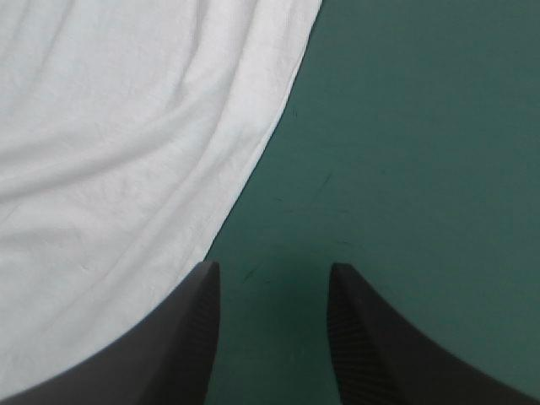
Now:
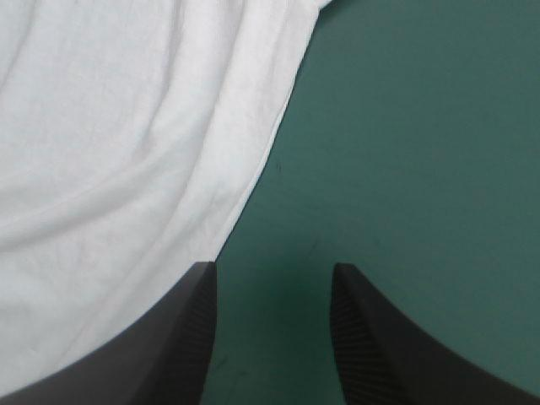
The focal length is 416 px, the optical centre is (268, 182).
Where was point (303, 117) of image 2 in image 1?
[315, 69]
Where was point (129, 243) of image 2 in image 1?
[166, 178]
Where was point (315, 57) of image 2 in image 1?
[324, 20]
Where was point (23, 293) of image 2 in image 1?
[72, 222]
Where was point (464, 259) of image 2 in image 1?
[459, 182]
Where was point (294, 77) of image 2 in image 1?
[307, 36]
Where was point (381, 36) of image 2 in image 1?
[381, 1]
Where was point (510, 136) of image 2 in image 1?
[495, 79]
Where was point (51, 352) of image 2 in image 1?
[99, 271]
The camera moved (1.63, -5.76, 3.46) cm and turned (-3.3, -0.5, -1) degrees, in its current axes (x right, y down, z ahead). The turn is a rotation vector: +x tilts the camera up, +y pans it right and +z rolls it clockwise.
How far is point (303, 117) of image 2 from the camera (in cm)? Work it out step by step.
In image 1: (315, 69)
Lens distortion: small
With the camera's turn undone = (315, 69) rotated by (3.3, 0.5, 1) degrees = (322, 44)
Shift in y = 44 - 117 = -73 px
Pixels from centre = 44 - 182 = -138 px
Depth = (focal length * move down - pixels from centre * move ahead) / shift = (416 * (-5.76) - (-138) * 3.46) / (-73) = (-2396.16 - (-477.48)) / (-73) = -1918.68 / (-73) = 26.3 cm
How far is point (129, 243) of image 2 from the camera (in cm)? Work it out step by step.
In image 1: (166, 178)
Lens distortion: small
With the camera's turn undone = (166, 178) rotated by (3.3, 0.5, 1) degrees = (170, 152)
Shift in y = 152 - 243 = -91 px
Pixels from centre = 152 - 182 = -30 px
Depth = (focal length * move down - pixels from centre * move ahead) / shift = (416 * (-5.76) - (-30) * 3.46) / (-91) = (-2396.16 - (-103.8)) / (-91) = -2292.36 / (-91) = 25.2 cm
